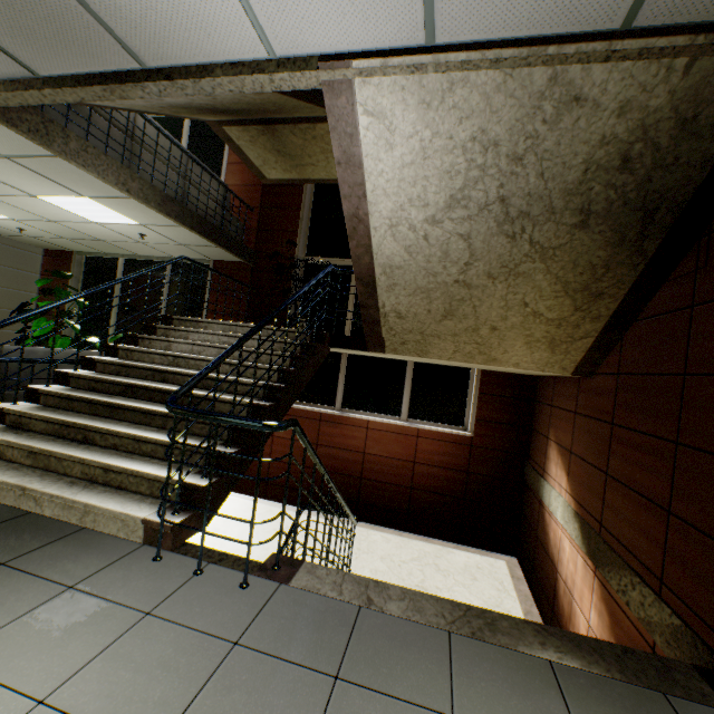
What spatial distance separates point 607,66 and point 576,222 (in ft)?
3.27

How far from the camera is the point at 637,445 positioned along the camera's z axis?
121 inches

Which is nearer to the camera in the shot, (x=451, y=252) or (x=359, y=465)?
(x=451, y=252)

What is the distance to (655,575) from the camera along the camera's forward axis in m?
2.65

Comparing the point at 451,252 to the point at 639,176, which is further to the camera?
the point at 451,252

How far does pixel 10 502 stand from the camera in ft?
8.84

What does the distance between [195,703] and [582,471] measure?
4.21 m

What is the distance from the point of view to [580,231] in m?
2.79

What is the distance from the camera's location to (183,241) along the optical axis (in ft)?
22.6

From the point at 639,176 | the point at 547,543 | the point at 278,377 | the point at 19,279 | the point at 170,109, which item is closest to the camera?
the point at 639,176

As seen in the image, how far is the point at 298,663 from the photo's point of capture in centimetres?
163

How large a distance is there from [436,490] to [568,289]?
4.77 m

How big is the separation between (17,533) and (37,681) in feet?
4.47

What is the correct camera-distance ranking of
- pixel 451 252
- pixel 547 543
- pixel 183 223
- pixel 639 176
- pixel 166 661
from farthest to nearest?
pixel 183 223 > pixel 547 543 > pixel 451 252 > pixel 639 176 > pixel 166 661

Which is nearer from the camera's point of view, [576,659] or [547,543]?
[576,659]

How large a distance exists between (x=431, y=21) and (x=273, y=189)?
21.5 feet

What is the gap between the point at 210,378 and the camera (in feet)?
13.1

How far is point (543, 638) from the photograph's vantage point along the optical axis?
6.50ft

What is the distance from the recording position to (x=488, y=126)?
2.35m

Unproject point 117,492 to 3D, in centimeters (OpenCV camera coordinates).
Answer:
(-183, 104, 273)

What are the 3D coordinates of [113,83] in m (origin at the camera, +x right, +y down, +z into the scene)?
(-1.80, -2.03, 2.64)

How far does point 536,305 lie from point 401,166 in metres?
1.88

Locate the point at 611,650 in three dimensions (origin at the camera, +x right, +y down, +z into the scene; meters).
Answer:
(1.40, 1.61, 1.95)
